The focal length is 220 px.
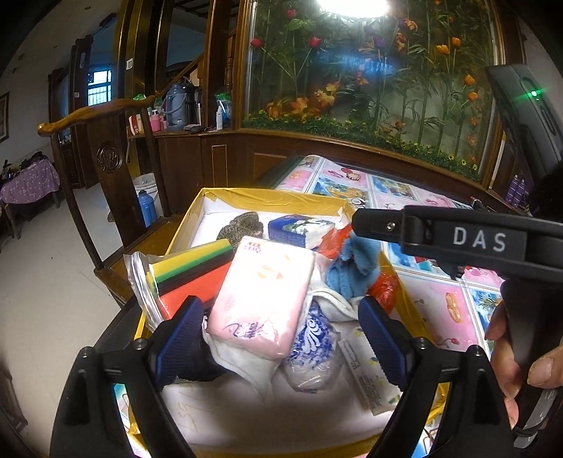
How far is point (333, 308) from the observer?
0.570 ft

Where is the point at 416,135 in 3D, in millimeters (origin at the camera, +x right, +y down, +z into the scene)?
(882, -665, 1100)

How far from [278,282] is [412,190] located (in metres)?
0.61

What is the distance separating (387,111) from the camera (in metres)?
1.08

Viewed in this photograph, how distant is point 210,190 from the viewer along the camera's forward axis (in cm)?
30.6

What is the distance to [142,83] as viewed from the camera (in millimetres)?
1273

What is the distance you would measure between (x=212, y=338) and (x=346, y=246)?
0.12m

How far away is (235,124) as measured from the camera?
1.32 m

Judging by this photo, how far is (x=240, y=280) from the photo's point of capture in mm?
140

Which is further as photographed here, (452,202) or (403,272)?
(452,202)

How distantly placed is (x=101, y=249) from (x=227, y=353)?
6.088 feet

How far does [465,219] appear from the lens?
0.192 feet

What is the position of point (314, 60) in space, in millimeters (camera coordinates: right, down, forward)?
(206, -1097, 999)

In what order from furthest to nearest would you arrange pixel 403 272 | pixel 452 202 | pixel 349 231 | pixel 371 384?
pixel 452 202
pixel 403 272
pixel 349 231
pixel 371 384

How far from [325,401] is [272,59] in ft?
5.24

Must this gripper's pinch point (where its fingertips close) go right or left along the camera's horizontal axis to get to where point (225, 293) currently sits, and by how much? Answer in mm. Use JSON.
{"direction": "left", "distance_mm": 37}

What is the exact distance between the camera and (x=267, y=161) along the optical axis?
1.40m

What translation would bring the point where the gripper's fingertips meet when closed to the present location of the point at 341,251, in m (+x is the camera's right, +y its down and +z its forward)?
(0.049, -0.024, 0.041)

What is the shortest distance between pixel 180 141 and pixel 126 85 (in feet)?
3.11

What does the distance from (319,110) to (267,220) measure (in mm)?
1177

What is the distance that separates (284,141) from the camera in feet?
4.22

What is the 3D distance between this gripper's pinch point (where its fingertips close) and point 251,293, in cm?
1.9

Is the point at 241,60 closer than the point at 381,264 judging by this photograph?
No

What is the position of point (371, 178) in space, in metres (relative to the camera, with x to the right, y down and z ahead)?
(0.276, -0.181, 0.603)

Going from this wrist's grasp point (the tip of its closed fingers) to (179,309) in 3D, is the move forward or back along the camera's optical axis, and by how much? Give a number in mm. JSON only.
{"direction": "back", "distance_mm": 38}

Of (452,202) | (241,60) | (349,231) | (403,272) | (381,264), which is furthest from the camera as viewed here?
(241,60)

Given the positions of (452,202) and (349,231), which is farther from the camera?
(452,202)
